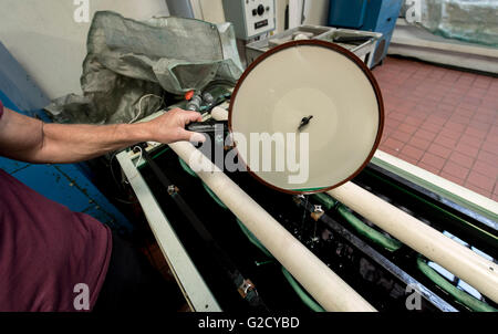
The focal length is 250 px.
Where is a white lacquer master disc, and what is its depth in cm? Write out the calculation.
Location: (307, 116)
Edge pixels: (248, 168), (364, 65)
Apparent size = sqrt((364 - 248)**2 + (168 - 65)**2) = 155 px
Physical size ~ 32.8 cm
Depth = focal length * physical size / apparent size = 250 * 32.8 / 155 = 52.9 cm
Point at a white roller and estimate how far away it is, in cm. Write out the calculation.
Location: (278, 239)
Edge pixels: (169, 144), (373, 310)
Apparent size = sqrt((373 - 169)**2 + (310 - 144)**2) = 263 px
Physical size ~ 65.6 cm
Depth = focal length * physical size / apparent size = 250 * 65.6 / 263 = 62.4 cm
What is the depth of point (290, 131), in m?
0.54
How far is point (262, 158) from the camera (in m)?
0.56
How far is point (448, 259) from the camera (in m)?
0.57
